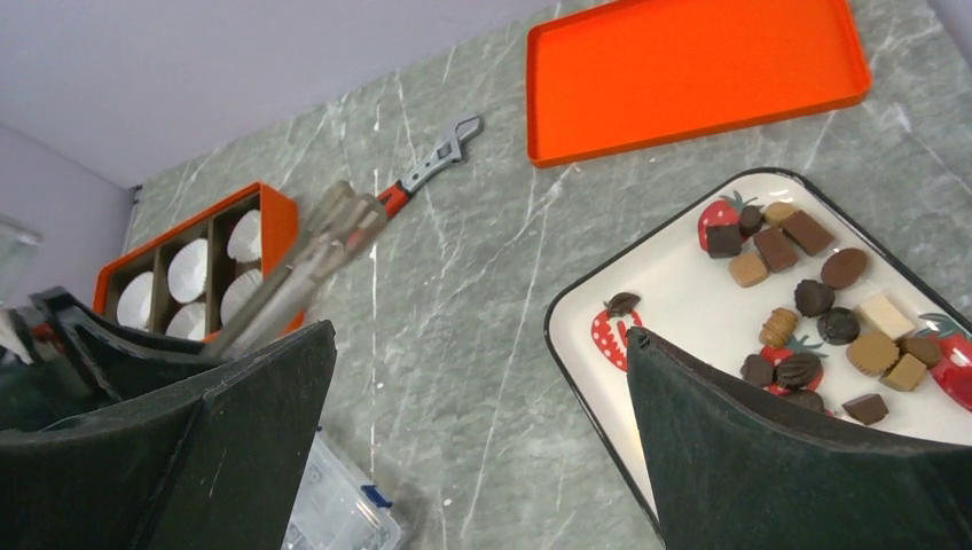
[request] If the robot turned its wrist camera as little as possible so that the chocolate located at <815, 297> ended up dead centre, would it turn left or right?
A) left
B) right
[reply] B
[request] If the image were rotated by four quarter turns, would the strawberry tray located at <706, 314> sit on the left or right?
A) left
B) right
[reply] B
